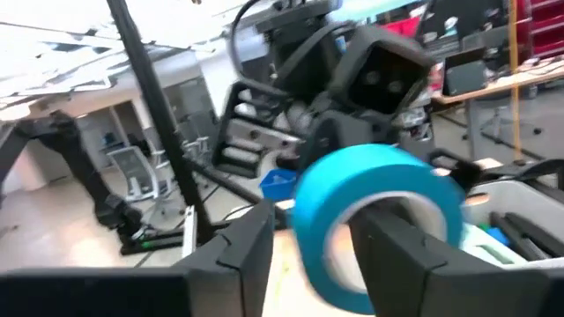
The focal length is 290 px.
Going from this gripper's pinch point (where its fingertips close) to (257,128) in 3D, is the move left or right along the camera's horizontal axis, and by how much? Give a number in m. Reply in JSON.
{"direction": "left", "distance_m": 0.026}

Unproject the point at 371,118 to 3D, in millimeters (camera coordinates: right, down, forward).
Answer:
(59, -28, 190)

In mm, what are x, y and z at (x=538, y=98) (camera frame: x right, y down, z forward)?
(3566, -862, 3918)

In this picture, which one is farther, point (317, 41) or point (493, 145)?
point (493, 145)

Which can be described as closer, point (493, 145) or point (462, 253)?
point (462, 253)

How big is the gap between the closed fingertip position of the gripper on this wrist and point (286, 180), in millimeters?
2244

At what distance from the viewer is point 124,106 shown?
470.3 cm

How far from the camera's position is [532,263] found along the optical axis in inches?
11.83

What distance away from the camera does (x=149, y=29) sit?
4138 mm

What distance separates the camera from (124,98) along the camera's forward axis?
4.723m

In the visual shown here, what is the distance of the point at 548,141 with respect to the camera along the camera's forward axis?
8.636 ft

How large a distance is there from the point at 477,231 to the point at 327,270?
0.449m

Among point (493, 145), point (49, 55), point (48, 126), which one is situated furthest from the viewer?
point (49, 55)

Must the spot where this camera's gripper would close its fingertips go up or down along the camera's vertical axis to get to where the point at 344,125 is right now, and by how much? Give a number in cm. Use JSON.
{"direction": "up", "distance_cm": 3.7}

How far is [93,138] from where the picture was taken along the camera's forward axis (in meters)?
4.676

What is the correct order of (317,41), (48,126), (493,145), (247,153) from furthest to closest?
(493,145) > (48,126) > (317,41) > (247,153)

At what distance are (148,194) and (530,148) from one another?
395.7 centimetres

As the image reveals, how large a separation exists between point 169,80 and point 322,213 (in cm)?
524.9

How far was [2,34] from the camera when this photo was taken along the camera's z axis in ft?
11.184

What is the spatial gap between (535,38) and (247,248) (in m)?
5.189

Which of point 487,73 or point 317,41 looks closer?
point 317,41

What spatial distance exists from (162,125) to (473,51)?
6.841ft

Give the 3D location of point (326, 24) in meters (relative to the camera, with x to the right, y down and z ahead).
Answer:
(0.036, -0.113, 0.236)

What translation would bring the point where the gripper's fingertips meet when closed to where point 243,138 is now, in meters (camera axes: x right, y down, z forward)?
(-0.035, -0.032, 0.068)

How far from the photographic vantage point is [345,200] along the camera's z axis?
3.56 inches

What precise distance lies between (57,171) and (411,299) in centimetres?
609.2

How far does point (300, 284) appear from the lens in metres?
0.489
